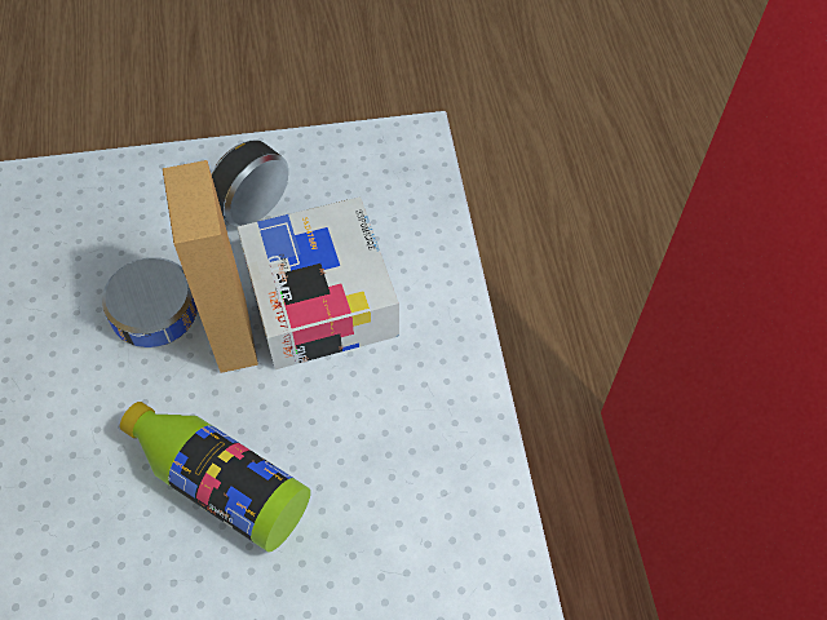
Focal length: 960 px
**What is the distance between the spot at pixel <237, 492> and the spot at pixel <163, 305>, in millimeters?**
214 millimeters

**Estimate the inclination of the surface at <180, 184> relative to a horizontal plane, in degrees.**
0°

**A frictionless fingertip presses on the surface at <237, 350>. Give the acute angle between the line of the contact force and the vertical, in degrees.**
90°

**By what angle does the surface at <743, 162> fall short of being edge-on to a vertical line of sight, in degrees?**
0°

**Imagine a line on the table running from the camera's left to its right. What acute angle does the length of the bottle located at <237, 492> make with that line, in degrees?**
33°

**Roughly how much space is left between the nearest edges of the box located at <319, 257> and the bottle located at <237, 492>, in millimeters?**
85 millimeters

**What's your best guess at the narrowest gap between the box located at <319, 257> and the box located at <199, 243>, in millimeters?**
10 millimeters

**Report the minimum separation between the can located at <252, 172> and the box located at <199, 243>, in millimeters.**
72 millimeters

